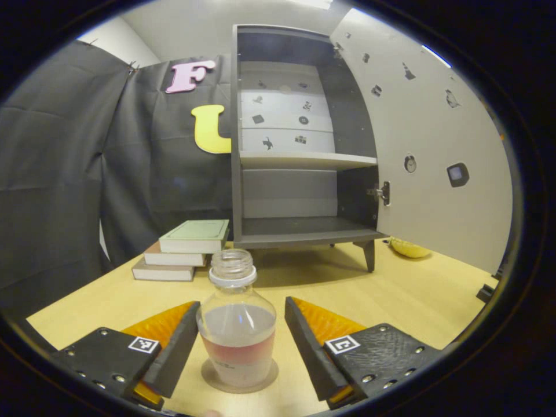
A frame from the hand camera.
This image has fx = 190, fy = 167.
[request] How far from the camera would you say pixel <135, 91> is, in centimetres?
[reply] 71.9 cm
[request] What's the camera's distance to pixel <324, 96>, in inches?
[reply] 28.0 in
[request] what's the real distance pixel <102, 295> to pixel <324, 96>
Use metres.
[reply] 1.186 m
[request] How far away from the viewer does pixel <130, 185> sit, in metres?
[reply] 0.730 m
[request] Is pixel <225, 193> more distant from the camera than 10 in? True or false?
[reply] true
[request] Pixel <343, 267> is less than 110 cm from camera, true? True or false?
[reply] true
